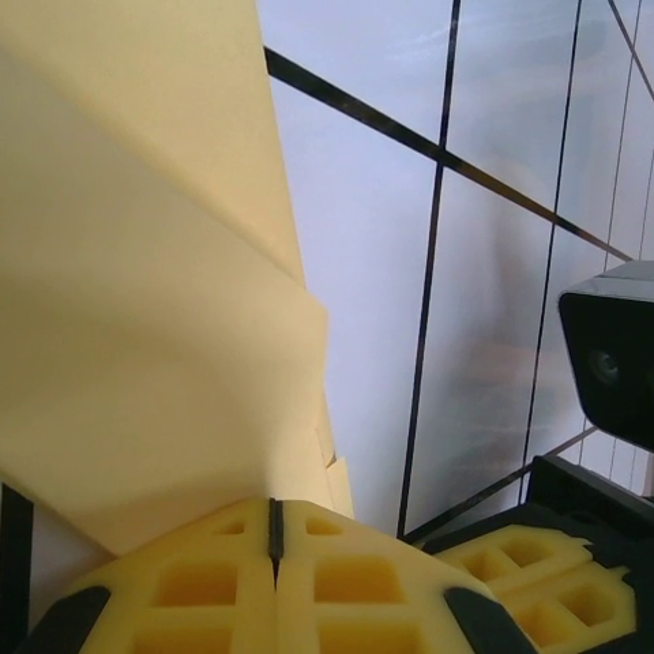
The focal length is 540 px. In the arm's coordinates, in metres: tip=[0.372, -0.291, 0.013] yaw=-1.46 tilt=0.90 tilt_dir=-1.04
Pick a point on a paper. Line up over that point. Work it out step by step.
Paper: pixel (82, 273)
Going straight down, the gripper lands at: (257, 518)
Error right in the image ≈ -0.032 m
Error up in the image ≈ 0.045 m
Image right, in the arm's axes = (cos(yaw), sin(yaw)) = (cos(-1.46), sin(-1.46)) = (0.111, -0.994)
Image up, in the arm's axes = (-sin(yaw), cos(yaw)) = (0.994, 0.111)
Move = error right · image right + error up · image up = -0.032 · (0.111, -0.994) + 0.045 · (0.994, 0.111) = (0.041, 0.037) m
New position = tip + move = (0.372, -0.291) + (0.041, 0.037) = (0.413, -0.254) m
Distance to move = √(0.041² + 0.037²) = 0.055 m
Lined up before moving (within 0.02 m)? 0.055 ≥ 0.02, so no
